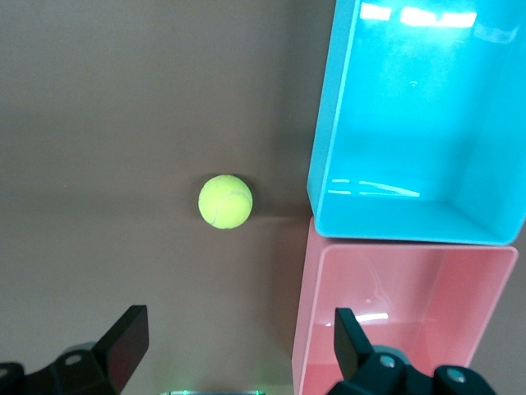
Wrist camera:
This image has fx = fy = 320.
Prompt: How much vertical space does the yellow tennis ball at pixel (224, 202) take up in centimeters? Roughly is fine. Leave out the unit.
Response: 6

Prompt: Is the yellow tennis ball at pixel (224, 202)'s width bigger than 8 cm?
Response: No.

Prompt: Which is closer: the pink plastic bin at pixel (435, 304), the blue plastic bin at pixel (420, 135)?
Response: blue plastic bin

